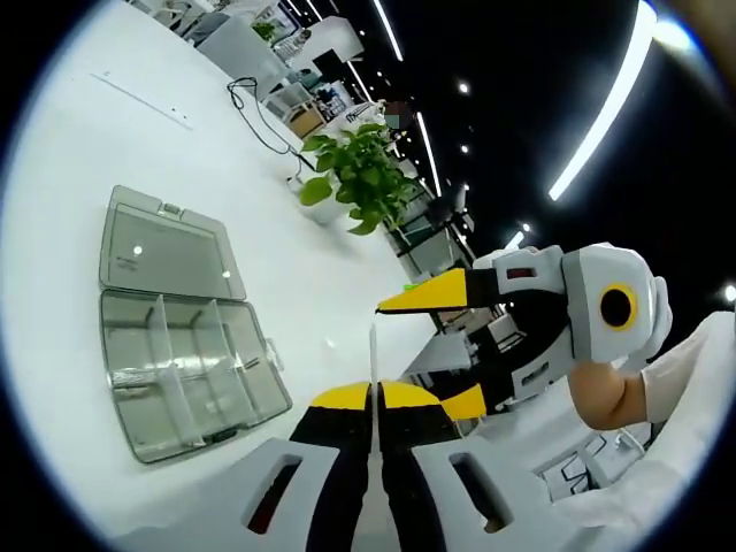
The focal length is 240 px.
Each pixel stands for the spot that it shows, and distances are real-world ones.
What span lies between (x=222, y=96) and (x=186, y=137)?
1.261 ft

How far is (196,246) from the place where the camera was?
0.714 feet

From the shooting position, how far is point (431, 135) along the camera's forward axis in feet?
15.546

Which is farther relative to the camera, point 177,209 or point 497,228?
point 497,228

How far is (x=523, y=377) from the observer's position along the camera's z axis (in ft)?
0.384

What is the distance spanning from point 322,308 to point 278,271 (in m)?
0.115

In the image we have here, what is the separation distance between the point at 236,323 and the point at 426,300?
204mm

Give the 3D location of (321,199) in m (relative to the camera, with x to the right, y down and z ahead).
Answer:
(-0.134, -0.198, 0.606)

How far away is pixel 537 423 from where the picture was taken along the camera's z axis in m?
1.574

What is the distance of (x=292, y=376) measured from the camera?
286mm

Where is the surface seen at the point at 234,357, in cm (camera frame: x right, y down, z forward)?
(-14.8, 8.8, 21.8)

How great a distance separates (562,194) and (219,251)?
10.073 ft

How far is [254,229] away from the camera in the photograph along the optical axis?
1.253 feet

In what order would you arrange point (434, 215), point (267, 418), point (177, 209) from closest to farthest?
point (267, 418)
point (177, 209)
point (434, 215)

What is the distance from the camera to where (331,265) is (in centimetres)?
61.9

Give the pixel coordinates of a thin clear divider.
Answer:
(370,351)

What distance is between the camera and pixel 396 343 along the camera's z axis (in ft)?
2.393

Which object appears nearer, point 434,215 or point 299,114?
point 434,215

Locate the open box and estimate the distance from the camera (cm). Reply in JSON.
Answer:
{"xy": [235, 386], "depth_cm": 19.7}
